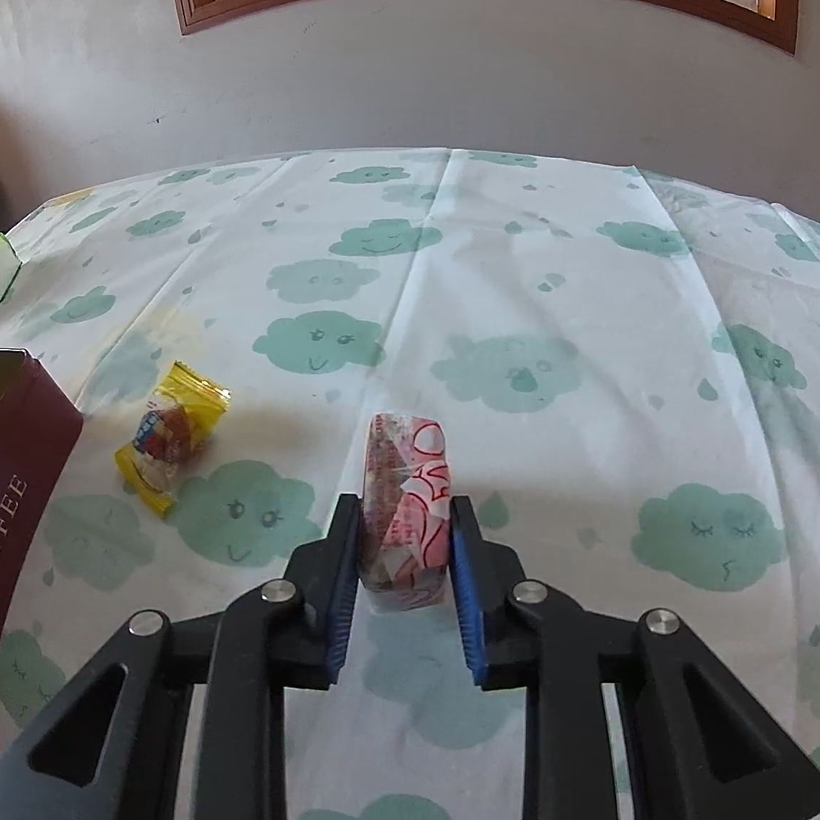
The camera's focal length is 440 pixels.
For the pink-and-red snack at pixel column 403, row 562, is its width over 9 mm?
Answer:
yes
depth of the yellow snack at pixel column 184, row 406
Answer:
163 mm
